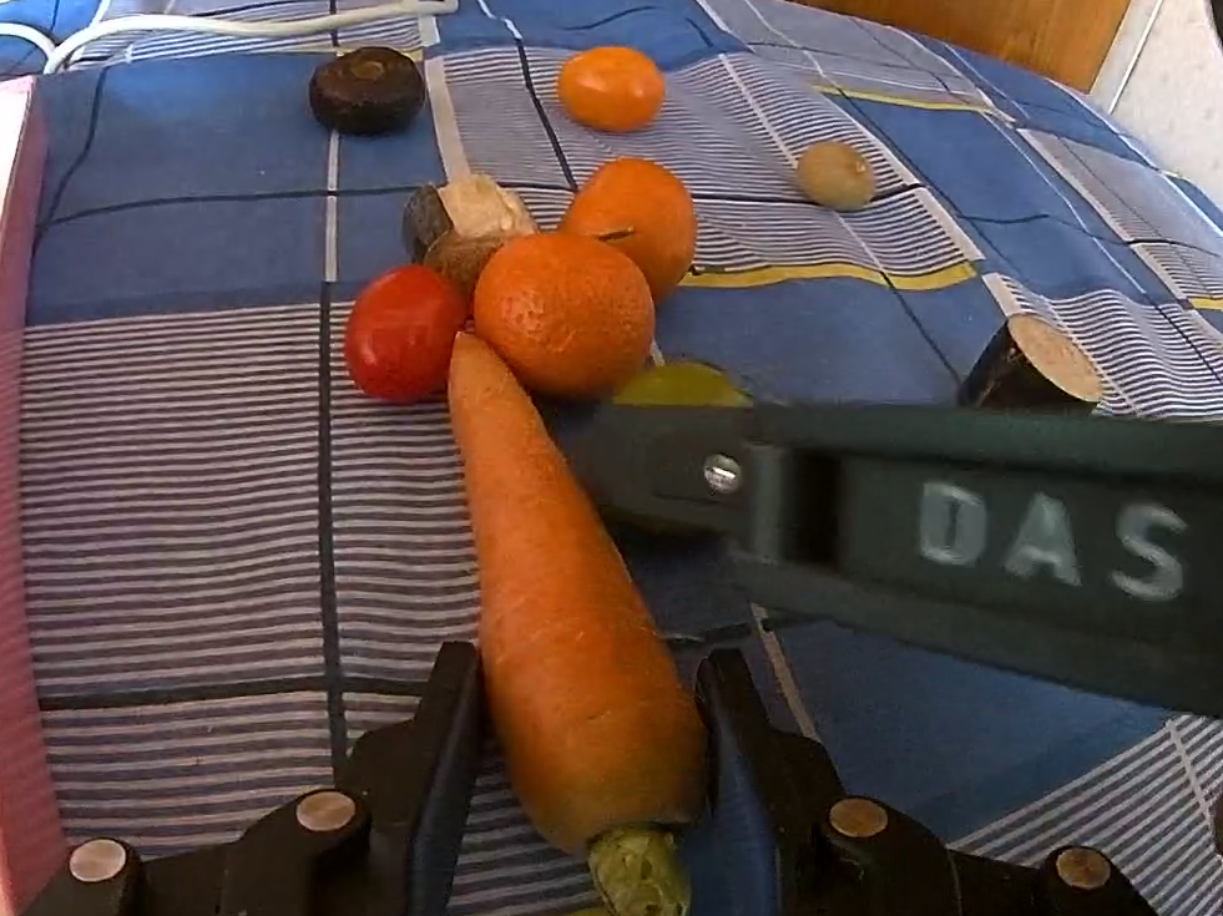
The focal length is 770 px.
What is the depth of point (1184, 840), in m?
0.11
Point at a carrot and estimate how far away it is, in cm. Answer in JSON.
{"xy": [596, 720], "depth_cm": 9.6}
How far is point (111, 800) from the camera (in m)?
0.10
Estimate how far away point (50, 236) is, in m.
0.18
